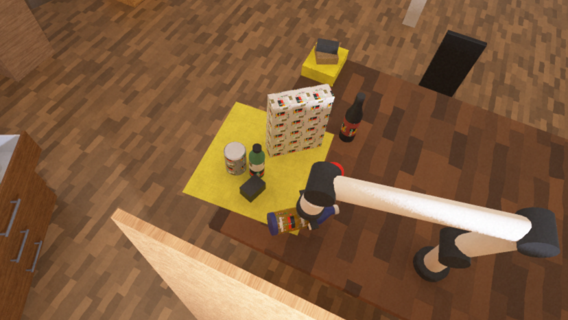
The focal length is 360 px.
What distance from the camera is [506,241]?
0.848 metres

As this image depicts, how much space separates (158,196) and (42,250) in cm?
64.3

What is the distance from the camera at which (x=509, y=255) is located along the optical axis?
1.176m

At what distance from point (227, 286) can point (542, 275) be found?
105.3 centimetres

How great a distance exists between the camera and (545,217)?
0.799 metres

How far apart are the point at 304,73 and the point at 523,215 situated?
3.204ft

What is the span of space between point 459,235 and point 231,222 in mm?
675

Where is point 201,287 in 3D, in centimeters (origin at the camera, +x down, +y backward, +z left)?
(28.8, -82.1, 18.7)

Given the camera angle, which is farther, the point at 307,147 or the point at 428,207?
the point at 307,147

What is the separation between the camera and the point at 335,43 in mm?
1469

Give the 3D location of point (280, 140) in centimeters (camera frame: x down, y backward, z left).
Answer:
(-6.7, -123.7, 1.1)

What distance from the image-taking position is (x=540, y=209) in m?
0.810

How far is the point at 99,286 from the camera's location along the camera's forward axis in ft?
6.137

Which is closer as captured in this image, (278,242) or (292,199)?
(278,242)

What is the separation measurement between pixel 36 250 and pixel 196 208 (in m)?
0.835

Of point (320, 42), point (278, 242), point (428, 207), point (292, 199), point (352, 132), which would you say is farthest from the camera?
point (320, 42)

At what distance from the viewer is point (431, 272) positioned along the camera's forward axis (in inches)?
43.07

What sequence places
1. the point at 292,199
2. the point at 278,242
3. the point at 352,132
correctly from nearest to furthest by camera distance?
1. the point at 278,242
2. the point at 292,199
3. the point at 352,132

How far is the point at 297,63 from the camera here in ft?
9.317

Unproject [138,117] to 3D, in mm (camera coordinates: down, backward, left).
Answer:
(-293, -2458, 989)

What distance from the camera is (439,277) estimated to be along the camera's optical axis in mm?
1088

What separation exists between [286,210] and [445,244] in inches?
17.67

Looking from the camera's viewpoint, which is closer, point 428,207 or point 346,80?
point 428,207
